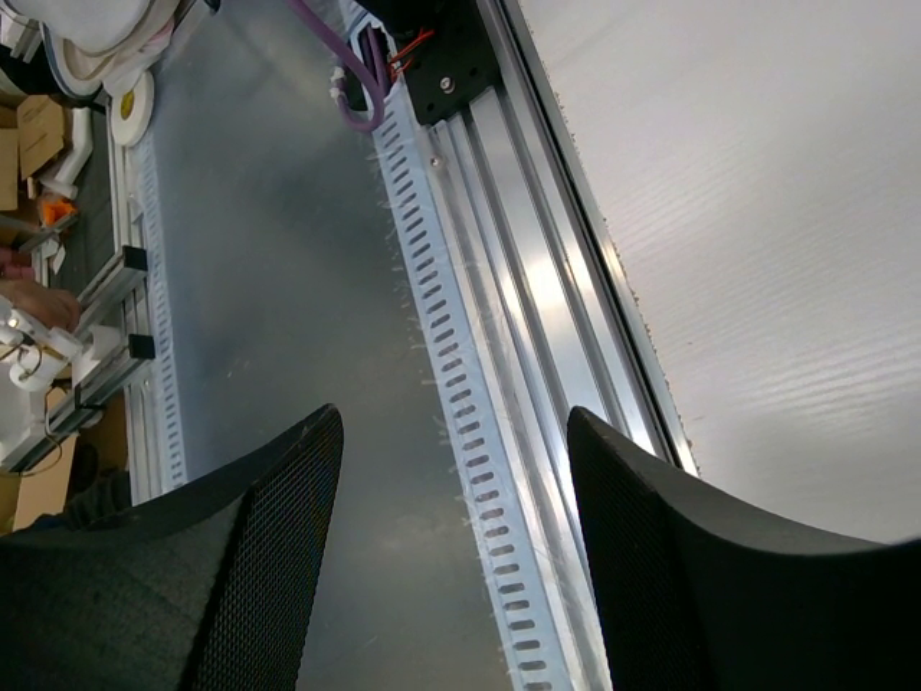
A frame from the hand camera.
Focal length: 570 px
| lateral move to align with the rail at pixel x=490, y=216 | Right: 2.0 centimeters |
| the rail at pixel x=490, y=216 ahead of fingertips along the tool axis | 22.2 centimeters |
